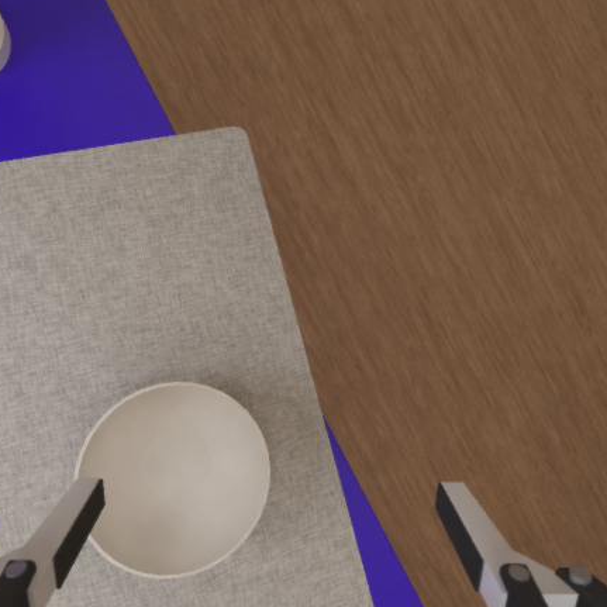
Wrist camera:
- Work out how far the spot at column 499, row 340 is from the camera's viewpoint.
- 1.59m
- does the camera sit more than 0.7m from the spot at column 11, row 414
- no
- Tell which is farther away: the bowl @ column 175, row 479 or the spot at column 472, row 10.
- the spot at column 472, row 10
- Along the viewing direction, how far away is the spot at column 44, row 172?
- 0.44m
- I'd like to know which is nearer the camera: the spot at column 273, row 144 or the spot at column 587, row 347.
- the spot at column 273, row 144
